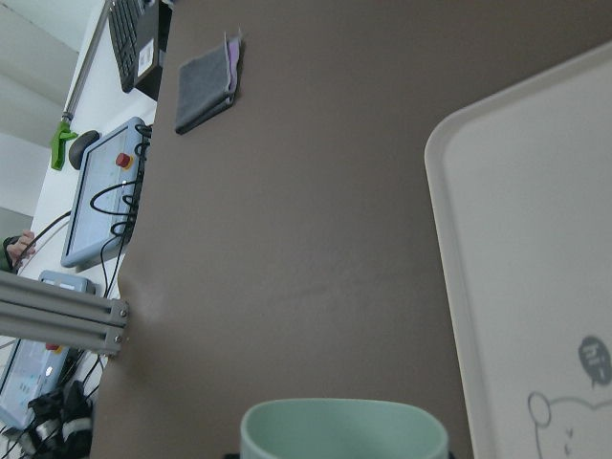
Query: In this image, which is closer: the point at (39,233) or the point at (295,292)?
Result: The point at (295,292)
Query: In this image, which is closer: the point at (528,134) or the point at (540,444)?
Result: The point at (540,444)
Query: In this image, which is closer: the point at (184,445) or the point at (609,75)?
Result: The point at (609,75)
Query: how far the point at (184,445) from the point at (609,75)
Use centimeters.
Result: ~49.4 centimeters
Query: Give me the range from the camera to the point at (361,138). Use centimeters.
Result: ~44.9 centimeters
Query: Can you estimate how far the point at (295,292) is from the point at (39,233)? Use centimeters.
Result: ~97.9 centimeters
